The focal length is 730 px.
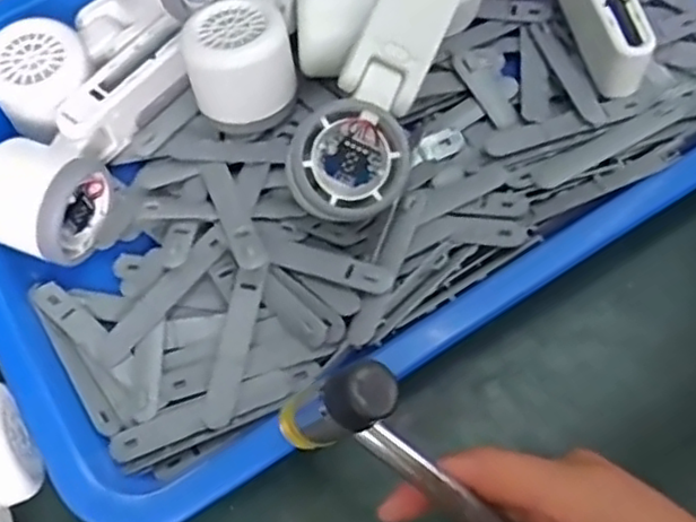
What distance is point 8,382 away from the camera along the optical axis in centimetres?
34.3

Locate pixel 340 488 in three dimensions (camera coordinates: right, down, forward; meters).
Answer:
(-0.004, 0.111, 0.352)

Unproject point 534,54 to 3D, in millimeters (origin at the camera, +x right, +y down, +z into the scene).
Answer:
(111, -123, 445)

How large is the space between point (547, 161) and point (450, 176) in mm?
53

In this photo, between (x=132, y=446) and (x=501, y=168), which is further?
(x=501, y=168)

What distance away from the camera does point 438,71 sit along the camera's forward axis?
0.442 metres

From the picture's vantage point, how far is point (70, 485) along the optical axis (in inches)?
12.71

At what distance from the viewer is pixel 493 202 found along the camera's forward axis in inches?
15.35

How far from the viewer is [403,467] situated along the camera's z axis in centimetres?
28.8

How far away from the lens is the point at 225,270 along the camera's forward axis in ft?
1.269

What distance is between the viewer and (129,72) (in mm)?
409

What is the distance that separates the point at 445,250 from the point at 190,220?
0.446ft

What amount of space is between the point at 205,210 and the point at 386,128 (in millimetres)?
109

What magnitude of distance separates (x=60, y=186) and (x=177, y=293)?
8.1cm

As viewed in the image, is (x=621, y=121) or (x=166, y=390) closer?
(x=166, y=390)

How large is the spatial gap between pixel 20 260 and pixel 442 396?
241 millimetres

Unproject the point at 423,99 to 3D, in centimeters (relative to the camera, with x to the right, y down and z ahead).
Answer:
(4.4, -9.6, 43.9)

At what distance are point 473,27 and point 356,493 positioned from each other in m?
0.293

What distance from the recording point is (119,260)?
15.80 inches

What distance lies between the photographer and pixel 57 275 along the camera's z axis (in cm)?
39.6

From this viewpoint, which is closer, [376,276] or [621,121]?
[376,276]
